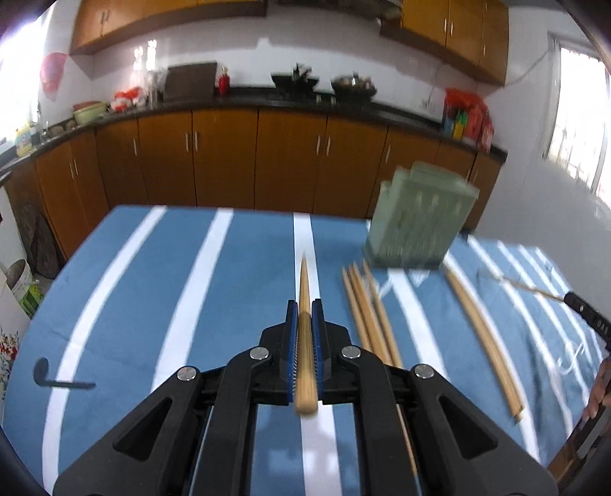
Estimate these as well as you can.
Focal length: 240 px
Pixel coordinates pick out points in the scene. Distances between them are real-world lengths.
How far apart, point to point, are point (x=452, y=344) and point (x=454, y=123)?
Estimated: 211 cm.
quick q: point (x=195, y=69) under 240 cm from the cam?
Yep
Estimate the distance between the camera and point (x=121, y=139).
The camera is 104 cm from point (x=121, y=139).
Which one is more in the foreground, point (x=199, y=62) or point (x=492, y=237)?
That would be point (x=199, y=62).
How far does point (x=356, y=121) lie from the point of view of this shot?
I'd say 120 cm.
